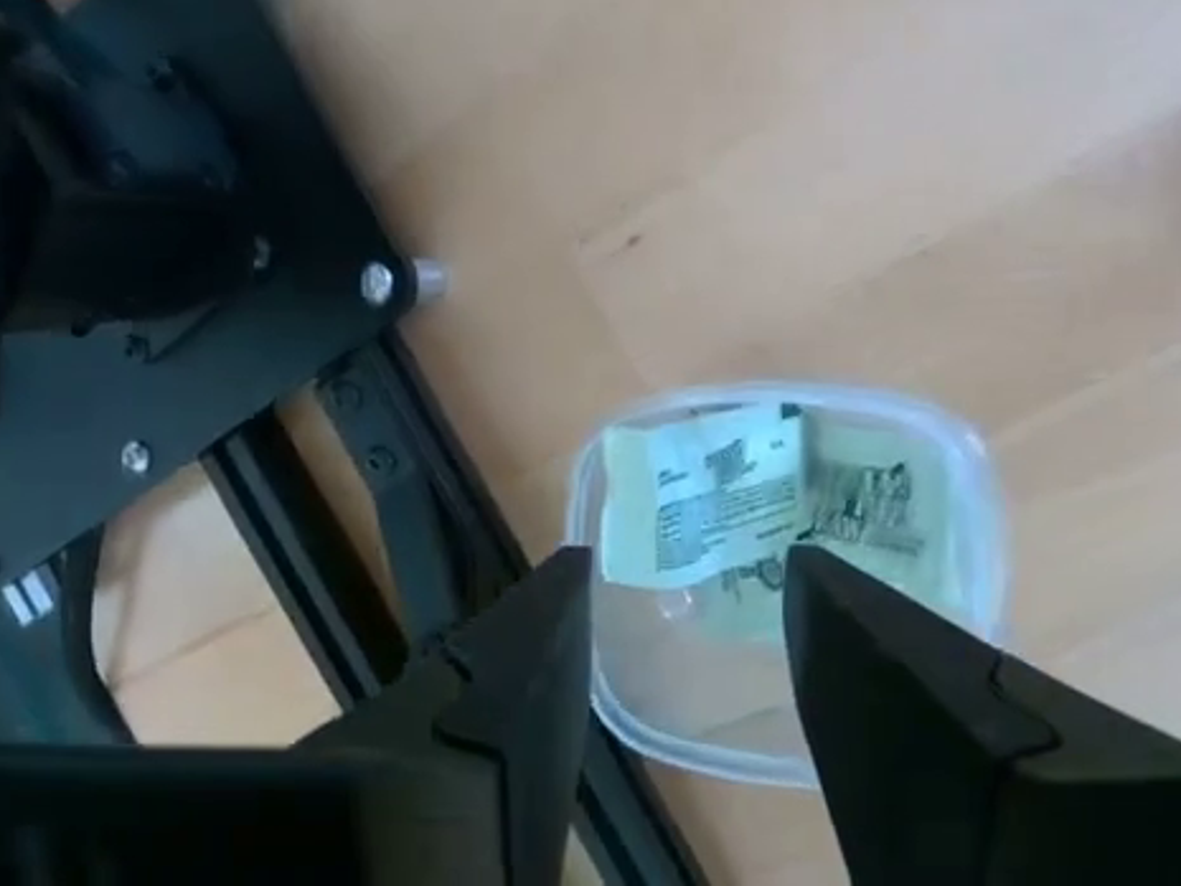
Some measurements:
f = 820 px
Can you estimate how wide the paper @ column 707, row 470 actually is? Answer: 1.8 inches
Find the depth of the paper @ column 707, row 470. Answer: 7.1 inches from the camera.
